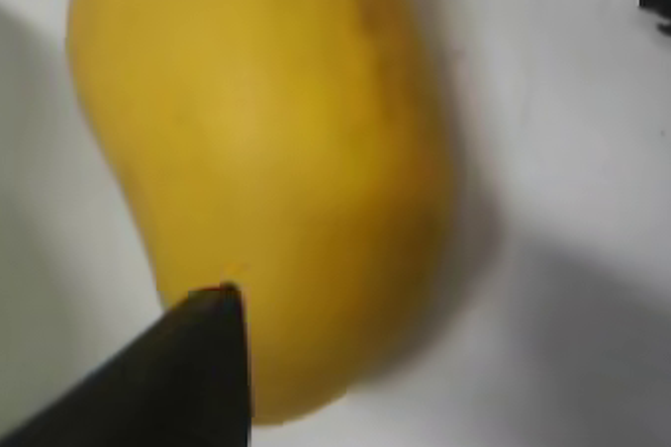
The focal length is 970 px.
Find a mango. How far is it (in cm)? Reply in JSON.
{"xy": [258, 74], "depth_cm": 16.3}
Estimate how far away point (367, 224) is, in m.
0.166
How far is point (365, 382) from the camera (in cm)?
20.5
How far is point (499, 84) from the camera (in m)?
0.208
